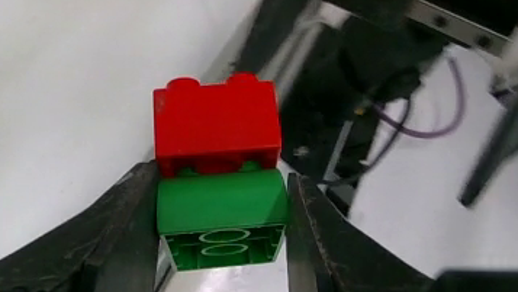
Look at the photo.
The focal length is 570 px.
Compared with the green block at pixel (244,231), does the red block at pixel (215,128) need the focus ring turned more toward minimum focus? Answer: no
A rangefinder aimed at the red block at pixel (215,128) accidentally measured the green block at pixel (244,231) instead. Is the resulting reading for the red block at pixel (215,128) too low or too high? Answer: too low
